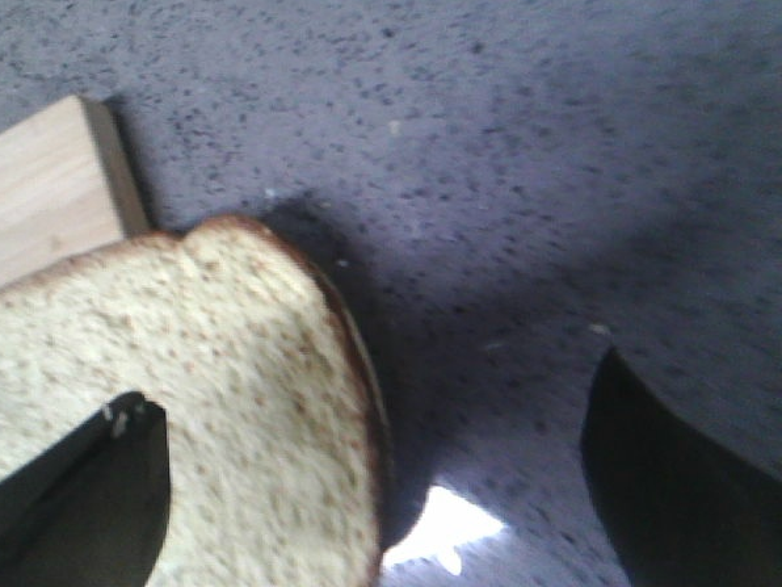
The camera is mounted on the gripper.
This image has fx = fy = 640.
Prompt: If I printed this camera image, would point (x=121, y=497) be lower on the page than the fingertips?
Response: yes

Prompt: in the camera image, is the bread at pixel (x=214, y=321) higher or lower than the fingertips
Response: higher

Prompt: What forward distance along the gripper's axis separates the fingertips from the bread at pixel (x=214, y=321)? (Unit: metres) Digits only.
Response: 0.050

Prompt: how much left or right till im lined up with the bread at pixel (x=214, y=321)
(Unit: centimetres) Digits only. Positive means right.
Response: -3.9

